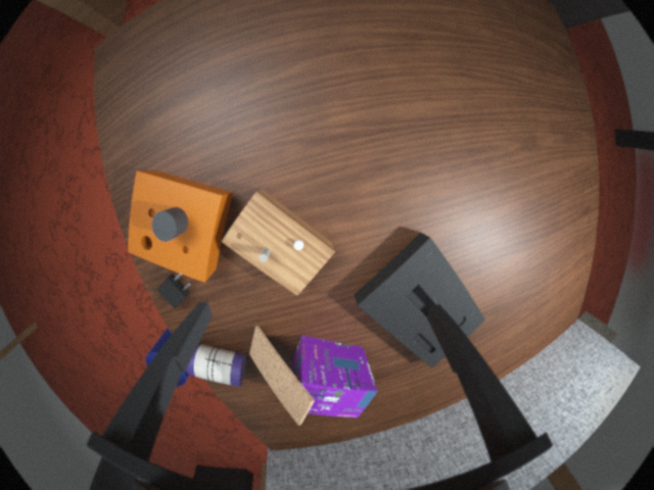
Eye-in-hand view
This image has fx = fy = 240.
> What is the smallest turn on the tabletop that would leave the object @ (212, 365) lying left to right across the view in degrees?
About 12°
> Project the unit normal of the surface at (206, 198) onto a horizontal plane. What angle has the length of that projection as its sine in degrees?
About 1°
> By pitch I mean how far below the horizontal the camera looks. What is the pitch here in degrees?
About 72°
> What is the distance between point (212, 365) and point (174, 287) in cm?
About 12.7 centimetres
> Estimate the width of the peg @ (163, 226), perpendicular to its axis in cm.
About 3.3 centimetres
